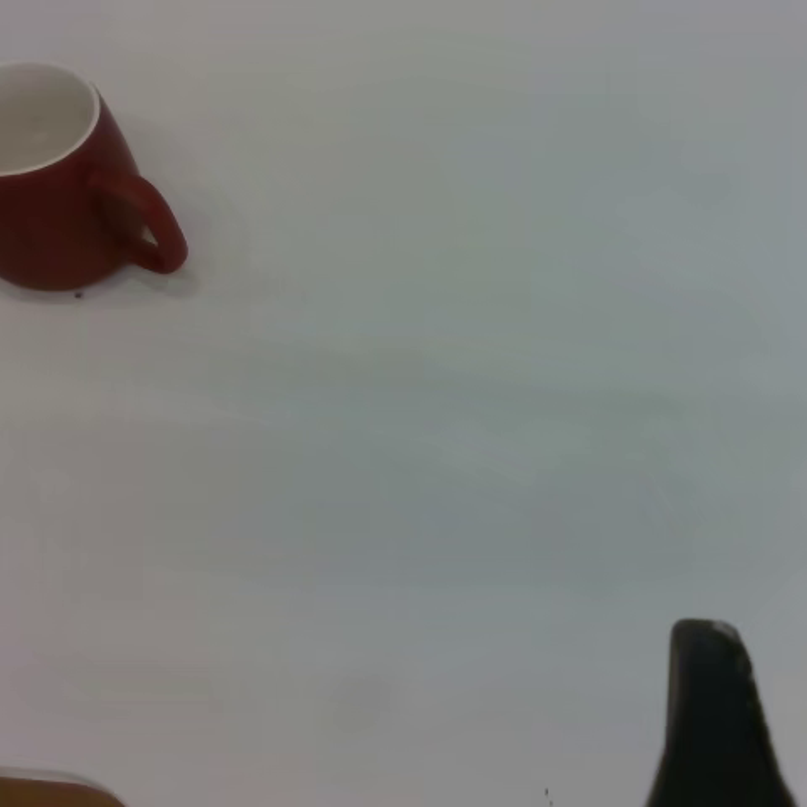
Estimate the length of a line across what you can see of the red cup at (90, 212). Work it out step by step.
Physical size ≈ 10.4 cm
Edges: (90, 83), (90, 284)
Apparent size = 284 - 83 = 201 px
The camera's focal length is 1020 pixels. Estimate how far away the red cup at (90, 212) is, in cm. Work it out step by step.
Distance = focal length · physical size / apparent size = 1020 · 10.4 / 201 = 52.8 cm
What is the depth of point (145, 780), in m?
0.432
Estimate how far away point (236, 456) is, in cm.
51.1
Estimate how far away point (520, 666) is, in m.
0.467
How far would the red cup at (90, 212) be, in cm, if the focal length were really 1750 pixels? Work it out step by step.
Distance = focal length · physical size / apparent size = 1750 · 10.4 / 201 = 90.5 cm
